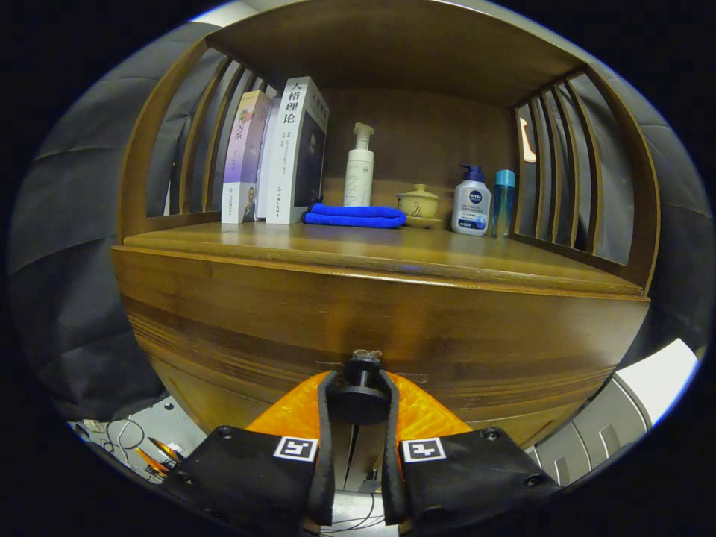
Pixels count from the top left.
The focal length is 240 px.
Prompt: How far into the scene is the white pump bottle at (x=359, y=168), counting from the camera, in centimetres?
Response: It's roughly 35.5 centimetres from the lens.

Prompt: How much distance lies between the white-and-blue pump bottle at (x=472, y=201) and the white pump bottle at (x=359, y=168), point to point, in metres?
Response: My estimate is 0.191 metres.

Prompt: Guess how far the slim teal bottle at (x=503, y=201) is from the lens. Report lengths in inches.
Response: Close to 13.8 inches.

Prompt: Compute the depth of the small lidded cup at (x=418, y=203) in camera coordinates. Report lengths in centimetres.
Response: It's 36.8 centimetres away.

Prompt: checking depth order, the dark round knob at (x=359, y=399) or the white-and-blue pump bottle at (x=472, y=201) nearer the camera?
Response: The dark round knob is the nearer one.

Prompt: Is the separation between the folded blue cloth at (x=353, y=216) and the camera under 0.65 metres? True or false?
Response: True.

